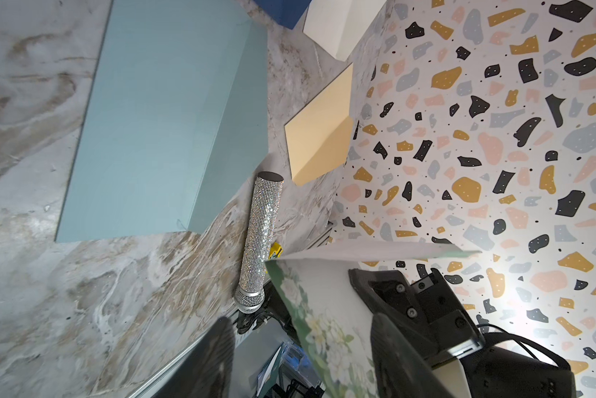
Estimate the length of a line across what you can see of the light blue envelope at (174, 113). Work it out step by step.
Real size ≈ 18.5 cm
Opposite edges: (91, 93), (267, 136)
Size in the image = √((267 - 91)² + (136 - 93)²) = 181 px
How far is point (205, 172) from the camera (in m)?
0.265
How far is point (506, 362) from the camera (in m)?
0.210
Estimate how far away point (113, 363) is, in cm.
26.1
